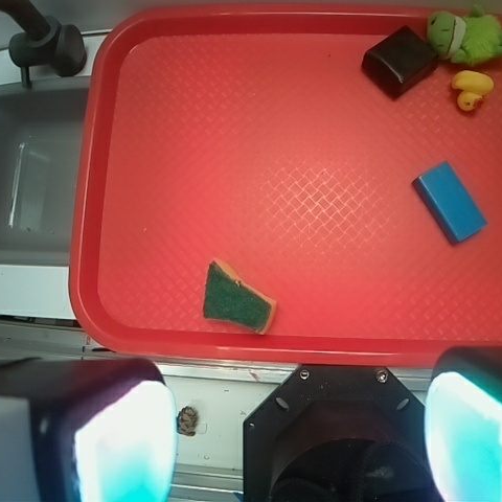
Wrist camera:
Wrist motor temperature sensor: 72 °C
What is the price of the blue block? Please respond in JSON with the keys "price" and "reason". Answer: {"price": null, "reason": "The price cannot be determined from the photo."}
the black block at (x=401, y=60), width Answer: Best guess: 5.4 cm.
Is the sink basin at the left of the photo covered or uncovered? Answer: The visible part of the sink basin is uncovered.
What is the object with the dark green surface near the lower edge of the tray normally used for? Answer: Scrubbing and cleaning dishes or surfaces.
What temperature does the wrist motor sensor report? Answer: 72 °C.
